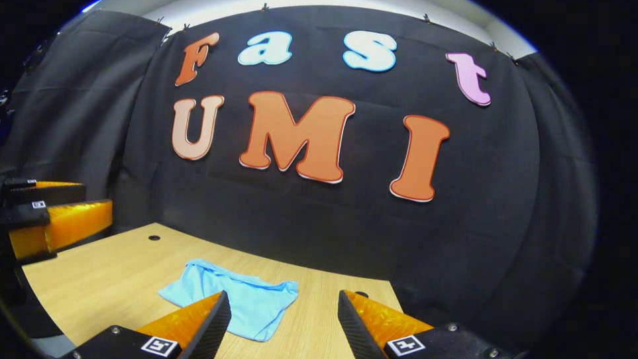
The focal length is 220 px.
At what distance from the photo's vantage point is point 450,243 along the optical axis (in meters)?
0.61

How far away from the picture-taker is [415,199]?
24.74 inches

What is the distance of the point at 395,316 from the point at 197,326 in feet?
0.38

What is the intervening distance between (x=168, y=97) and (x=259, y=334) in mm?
1066

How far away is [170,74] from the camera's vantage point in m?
0.73

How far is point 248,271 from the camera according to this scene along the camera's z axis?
57.9cm

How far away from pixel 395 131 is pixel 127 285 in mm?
894

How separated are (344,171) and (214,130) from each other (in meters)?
0.50

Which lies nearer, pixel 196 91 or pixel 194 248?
pixel 194 248

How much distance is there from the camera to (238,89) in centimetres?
68.8

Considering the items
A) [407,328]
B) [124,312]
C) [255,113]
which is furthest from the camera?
[255,113]

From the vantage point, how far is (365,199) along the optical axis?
0.66 meters

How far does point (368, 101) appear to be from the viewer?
24.87 inches

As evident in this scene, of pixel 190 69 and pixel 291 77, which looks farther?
pixel 190 69

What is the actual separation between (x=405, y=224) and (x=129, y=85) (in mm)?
1422

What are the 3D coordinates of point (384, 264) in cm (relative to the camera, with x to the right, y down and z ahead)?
(24.4, 32.7, 67.0)

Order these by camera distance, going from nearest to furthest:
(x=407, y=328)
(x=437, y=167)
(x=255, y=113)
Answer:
(x=407, y=328), (x=437, y=167), (x=255, y=113)

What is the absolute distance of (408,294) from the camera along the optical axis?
643 mm

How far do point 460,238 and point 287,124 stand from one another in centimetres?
73.4

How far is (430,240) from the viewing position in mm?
634

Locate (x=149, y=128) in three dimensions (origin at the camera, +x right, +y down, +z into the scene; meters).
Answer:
(-0.742, -0.301, 0.710)

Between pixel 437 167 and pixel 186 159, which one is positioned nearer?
pixel 437 167

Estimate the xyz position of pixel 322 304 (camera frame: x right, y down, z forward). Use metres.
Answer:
(0.025, 0.372, 0.475)
